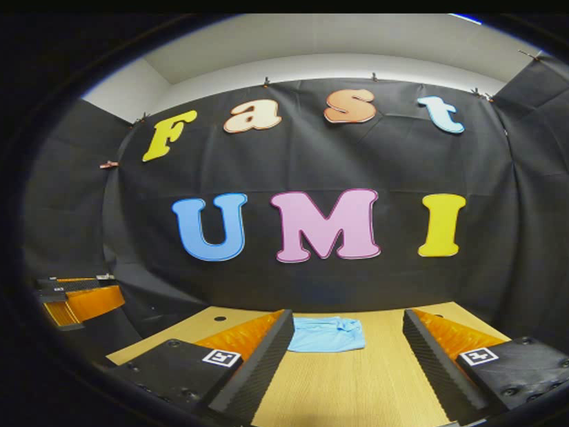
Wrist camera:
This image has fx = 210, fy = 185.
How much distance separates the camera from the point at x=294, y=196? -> 74.6 centimetres
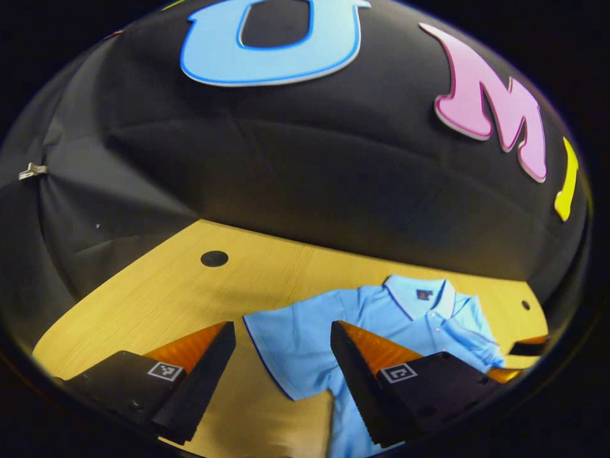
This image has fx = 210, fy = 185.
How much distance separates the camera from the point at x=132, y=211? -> 35.7 centimetres
